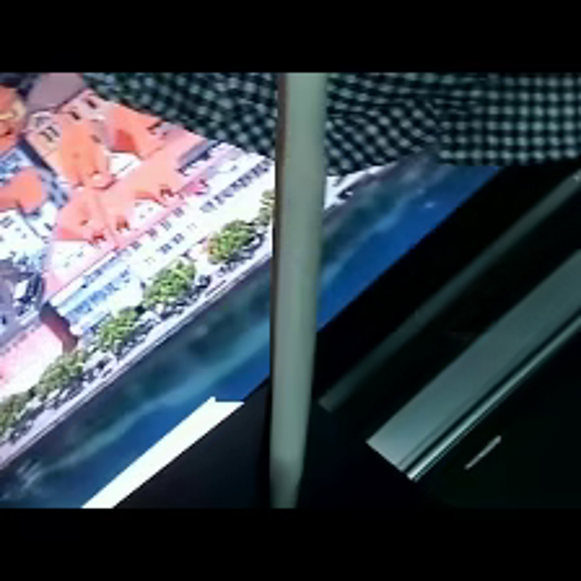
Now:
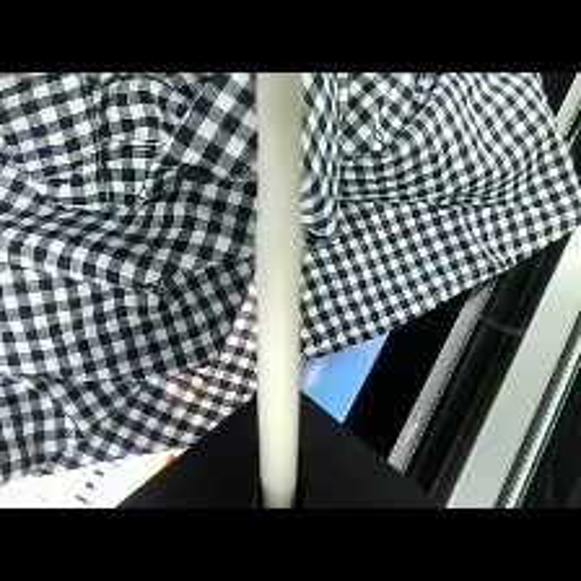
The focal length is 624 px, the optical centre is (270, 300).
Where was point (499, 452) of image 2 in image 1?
out of view
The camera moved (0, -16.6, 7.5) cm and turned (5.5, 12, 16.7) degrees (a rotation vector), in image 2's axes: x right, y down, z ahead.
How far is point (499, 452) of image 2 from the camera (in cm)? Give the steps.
Match in image 1: out of view, so can't triangulate
Depth by eye ≈ 35.8 cm
